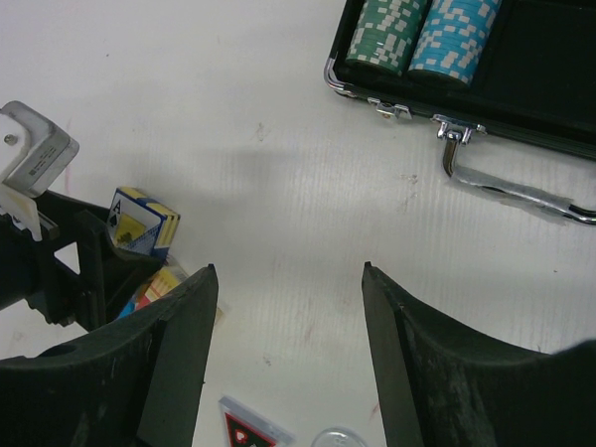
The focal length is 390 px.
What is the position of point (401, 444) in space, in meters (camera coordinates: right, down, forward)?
(0.025, 0.053, 0.093)

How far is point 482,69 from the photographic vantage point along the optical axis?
0.24 meters

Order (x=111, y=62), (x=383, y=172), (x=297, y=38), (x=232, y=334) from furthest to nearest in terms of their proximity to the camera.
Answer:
(x=111, y=62)
(x=232, y=334)
(x=297, y=38)
(x=383, y=172)

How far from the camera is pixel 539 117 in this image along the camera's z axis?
21.2cm

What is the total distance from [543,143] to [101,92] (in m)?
0.40

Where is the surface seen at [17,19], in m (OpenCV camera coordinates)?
(-0.327, -0.238, 0.458)

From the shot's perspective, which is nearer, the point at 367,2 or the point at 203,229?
the point at 367,2

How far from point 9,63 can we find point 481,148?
0.53m

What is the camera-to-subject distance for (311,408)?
317 millimetres

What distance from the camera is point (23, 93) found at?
45.6cm

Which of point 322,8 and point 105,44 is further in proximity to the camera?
point 105,44

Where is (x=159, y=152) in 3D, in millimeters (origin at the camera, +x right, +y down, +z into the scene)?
(-133, -68, 376)

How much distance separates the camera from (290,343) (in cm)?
32.4

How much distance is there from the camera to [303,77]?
12.35 inches

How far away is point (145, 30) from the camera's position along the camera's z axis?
380 millimetres

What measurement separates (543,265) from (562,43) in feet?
0.46

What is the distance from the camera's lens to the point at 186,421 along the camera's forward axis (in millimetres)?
109

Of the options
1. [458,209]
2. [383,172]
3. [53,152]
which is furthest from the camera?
[383,172]

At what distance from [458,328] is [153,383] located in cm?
6.9

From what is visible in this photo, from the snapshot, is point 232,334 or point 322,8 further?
point 232,334

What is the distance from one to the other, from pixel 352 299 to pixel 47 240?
8.38 inches

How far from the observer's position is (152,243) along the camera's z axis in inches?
13.95

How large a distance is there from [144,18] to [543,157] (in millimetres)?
371
